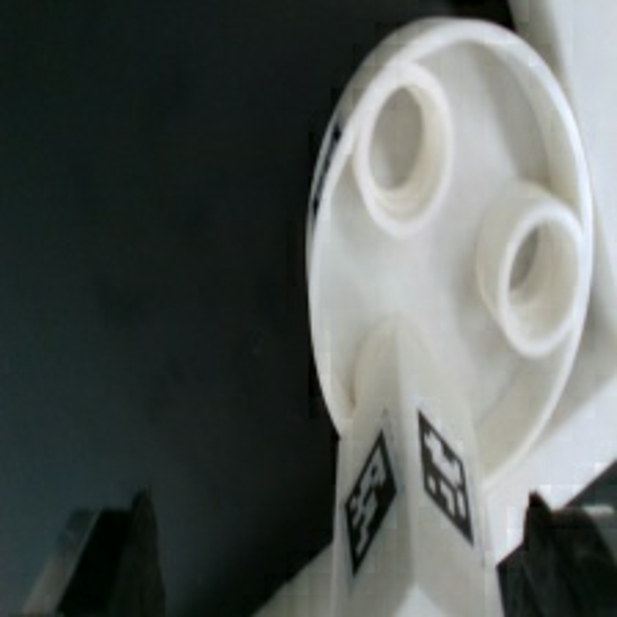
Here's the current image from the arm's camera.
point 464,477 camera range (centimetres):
13.8
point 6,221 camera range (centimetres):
17.5
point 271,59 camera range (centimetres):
16.4
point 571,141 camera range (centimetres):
14.4
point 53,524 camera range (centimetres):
20.3
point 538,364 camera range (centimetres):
17.1
